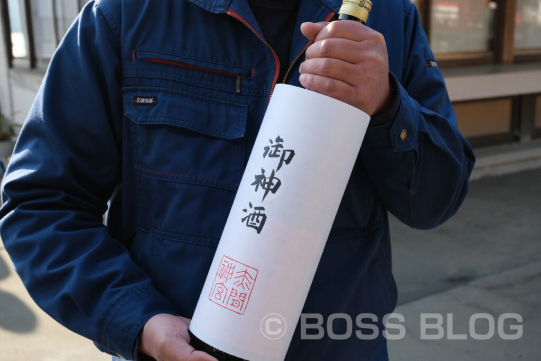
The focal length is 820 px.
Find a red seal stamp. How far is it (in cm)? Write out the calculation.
Position in the image: (233, 285)
Edges: (229, 309), (237, 261)
Apparent size = √((237 - 229)² + (309 - 261)²) = 49 px
Actual size ≈ 5.1 cm
Depth = focal length · actual size / apparent size = 820 · 5.1 / 49 = 85.3 cm
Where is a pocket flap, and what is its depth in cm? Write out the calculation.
Position in the image: (185, 111)
Edges: (124, 100), (245, 122)
Apparent size = √((245 - 124)² + (122 - 100)²) = 123 px
Actual size ≈ 14.4 cm
Depth = focal length · actual size / apparent size = 820 · 14.4 / 123 = 96.0 cm
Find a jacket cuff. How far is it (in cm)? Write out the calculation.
Position in the image: (396, 128)
Edges: (378, 152), (414, 100)
Apparent size = √((414 - 378)² + (152 - 100)²) = 63 px
Actual size ≈ 7.1 cm
Depth = focal length · actual size / apparent size = 820 · 7.1 / 63 = 92.4 cm
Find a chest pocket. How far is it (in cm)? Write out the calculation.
Position in the image: (186, 136)
Edges: (125, 111), (243, 160)
Apparent size = √((243 - 125)² + (160 - 111)²) = 128 px
Actual size ≈ 14.9 cm
Depth = focal length · actual size / apparent size = 820 · 14.9 / 128 = 95.5 cm
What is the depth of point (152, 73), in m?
0.960
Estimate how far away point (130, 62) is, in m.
0.956
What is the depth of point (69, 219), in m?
0.927
